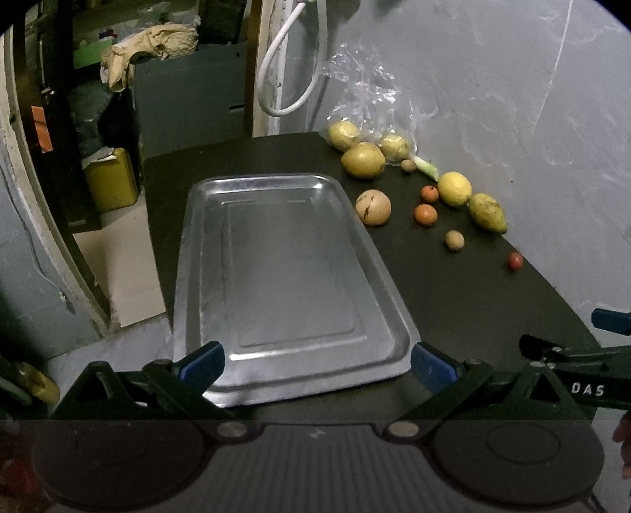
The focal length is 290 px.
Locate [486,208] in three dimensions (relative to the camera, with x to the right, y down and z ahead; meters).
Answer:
(0.253, -0.098, 0.381)

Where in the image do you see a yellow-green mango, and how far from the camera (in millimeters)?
[487, 212], 382 millimeters

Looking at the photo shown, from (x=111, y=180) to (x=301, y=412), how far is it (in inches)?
65.27

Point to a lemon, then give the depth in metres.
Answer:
(454,188), 0.409 metres

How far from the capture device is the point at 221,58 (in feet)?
2.74

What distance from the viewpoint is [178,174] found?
39.2 cm

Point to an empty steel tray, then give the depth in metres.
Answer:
(291, 355), 0.230 metres

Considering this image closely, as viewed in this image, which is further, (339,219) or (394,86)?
(394,86)

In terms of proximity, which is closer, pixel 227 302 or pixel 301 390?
pixel 301 390

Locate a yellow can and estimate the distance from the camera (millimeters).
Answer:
(110, 179), 1247 millimeters

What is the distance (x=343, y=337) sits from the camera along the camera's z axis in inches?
9.80

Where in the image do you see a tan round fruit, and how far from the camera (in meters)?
[373, 206], 0.346 meters

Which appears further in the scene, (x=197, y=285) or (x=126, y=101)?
(x=126, y=101)

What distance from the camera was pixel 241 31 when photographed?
2.632 ft

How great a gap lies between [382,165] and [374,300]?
0.25 meters

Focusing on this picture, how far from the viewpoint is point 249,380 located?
8.17 inches

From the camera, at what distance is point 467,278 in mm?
328

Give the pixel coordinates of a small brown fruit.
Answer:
[454,239]

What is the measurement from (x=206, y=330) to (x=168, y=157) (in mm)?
354

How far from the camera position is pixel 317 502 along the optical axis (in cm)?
3.8

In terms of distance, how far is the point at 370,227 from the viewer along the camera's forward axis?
14.36 inches

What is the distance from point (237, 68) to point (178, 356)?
44.70 inches

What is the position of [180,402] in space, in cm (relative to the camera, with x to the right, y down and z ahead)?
(-3.9, 3.6, 7.0)
